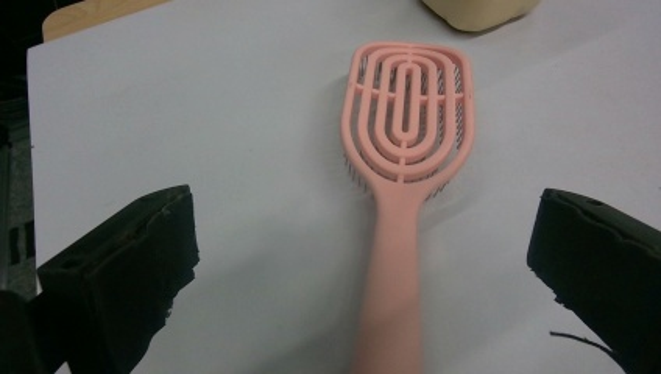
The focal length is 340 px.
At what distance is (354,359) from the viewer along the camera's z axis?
0.14 metres

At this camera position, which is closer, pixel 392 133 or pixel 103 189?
pixel 392 133

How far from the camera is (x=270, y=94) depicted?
25.3cm

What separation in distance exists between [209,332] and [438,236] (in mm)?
132

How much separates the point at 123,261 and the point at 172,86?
24.0cm

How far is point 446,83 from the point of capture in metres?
0.20

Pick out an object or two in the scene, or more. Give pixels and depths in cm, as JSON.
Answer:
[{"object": "brush handle", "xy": [396, 257], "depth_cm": 15.9}]

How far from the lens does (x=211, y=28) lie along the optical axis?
0.30 meters

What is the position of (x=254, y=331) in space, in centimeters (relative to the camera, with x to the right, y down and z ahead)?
(-3.8, 7.3, 17.1)

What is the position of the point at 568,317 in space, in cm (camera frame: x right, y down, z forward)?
(11.5, 6.3, 16.3)

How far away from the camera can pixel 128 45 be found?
29.6 centimetres

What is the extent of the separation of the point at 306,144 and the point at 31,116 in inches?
8.71

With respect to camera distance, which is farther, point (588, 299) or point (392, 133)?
point (392, 133)

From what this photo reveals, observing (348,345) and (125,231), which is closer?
(125,231)

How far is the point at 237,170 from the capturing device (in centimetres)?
22.1

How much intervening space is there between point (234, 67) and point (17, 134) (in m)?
1.28

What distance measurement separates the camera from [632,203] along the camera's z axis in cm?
18.9

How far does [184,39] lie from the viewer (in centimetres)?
29.4
